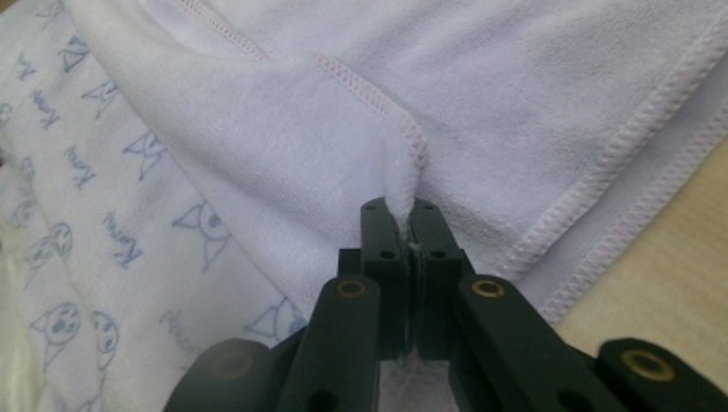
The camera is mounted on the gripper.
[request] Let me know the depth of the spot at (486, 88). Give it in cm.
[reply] Maybe 12.8 centimeters.
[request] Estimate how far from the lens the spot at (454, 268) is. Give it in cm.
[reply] I'd estimate 7.7 centimeters.
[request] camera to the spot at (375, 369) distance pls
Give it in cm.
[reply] About 5.3 centimeters.
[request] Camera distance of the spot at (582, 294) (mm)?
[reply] About 97 millimeters from the camera.
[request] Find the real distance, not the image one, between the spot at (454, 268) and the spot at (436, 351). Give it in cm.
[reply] I'd say 1.8 centimeters.
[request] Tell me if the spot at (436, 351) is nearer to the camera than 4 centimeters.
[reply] no
